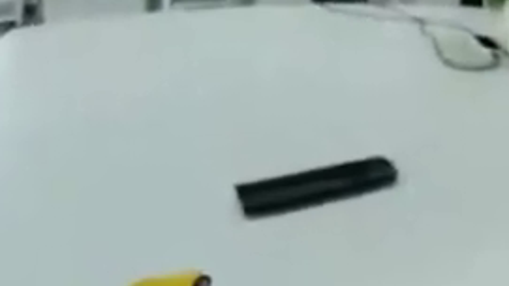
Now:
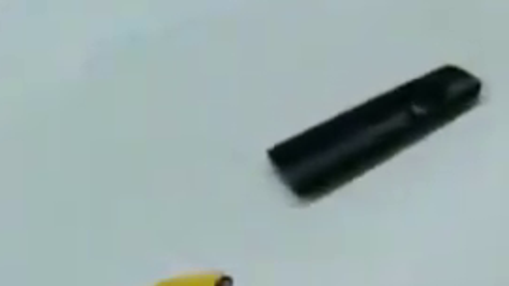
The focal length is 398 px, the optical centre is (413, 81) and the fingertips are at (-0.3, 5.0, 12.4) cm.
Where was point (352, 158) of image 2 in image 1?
[294, 200]
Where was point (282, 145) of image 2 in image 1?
[250, 184]
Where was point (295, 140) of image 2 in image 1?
[258, 182]
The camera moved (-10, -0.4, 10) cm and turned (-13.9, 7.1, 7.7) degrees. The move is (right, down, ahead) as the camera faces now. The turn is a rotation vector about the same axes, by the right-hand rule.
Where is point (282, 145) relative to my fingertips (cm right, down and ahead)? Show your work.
In image 1: (250, 184)
Lens distortion: too large to triangulate
Depth by eye: about 21.2 cm
Right of the camera: about -7.3 cm
Down from the camera: about 3.6 cm
From the fingertips = (right, down, depth) - fingertips = (-7.3, 3.6, 21.2) - (-0.3, 5.0, 12.4) = (-7.0, -1.4, 8.8) cm
Would the fingertips close on that exact spot? no
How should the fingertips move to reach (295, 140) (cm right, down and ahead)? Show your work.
In image 1: (258, 182)
Lens distortion: too large to triangulate
Depth by eye: about 21.6 cm
Right of the camera: about -6.7 cm
Down from the camera: about 3.3 cm
From the fingertips = (right, down, depth) - fingertips = (-6.7, 3.3, 21.6) - (-0.3, 5.0, 12.4) = (-6.4, -1.7, 9.2) cm
Would the fingertips close on that exact spot? no
